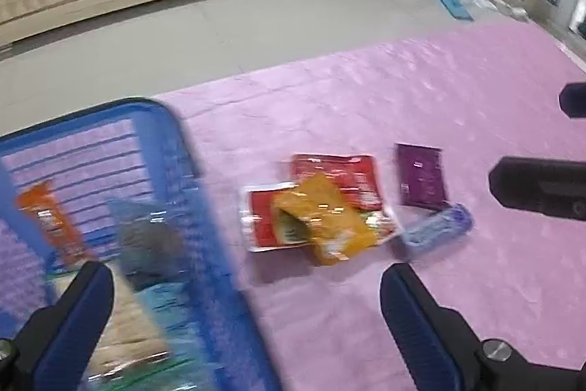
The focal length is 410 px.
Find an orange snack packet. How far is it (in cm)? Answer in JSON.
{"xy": [340, 232], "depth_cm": 33.4}
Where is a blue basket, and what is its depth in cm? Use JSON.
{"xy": [128, 148], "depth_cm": 31.2}
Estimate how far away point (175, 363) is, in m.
0.23
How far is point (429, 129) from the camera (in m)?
0.44
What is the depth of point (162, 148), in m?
0.30
